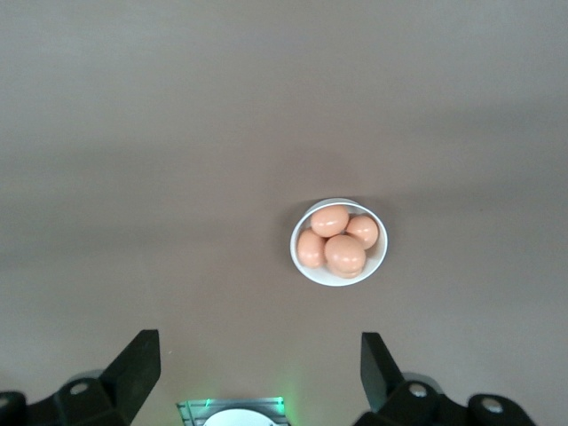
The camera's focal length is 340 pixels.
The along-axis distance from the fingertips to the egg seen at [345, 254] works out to 22.8 cm.
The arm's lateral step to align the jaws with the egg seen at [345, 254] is 8.1 cm to the right.
